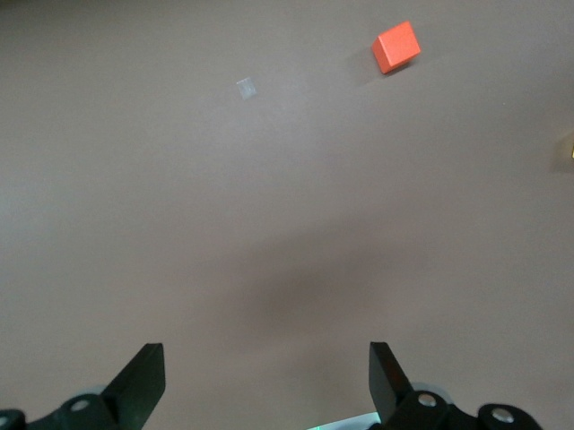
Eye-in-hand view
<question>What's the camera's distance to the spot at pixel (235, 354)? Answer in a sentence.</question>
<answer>From the viewpoint of this photo, the spot at pixel (235, 354) is 0.647m away.</answer>
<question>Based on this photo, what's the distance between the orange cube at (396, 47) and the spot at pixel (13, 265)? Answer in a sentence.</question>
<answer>The direct distance between the orange cube at (396, 47) and the spot at pixel (13, 265) works out to 0.741m.</answer>
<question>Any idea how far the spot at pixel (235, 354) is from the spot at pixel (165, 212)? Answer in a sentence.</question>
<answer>The spot at pixel (165, 212) lies at a distance from the spot at pixel (235, 354) of about 0.291m.</answer>
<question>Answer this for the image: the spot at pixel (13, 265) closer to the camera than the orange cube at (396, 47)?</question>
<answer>No.</answer>
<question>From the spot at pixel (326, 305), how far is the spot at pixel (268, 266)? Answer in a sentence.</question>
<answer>The segment joining the spot at pixel (326, 305) and the spot at pixel (268, 266) has a length of 0.128m.</answer>
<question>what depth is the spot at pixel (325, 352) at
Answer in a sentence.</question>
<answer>The spot at pixel (325, 352) sits 0.645m from the camera.</answer>
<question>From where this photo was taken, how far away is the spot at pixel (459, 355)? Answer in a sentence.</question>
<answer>The spot at pixel (459, 355) has a depth from the camera of 0.645m.</answer>
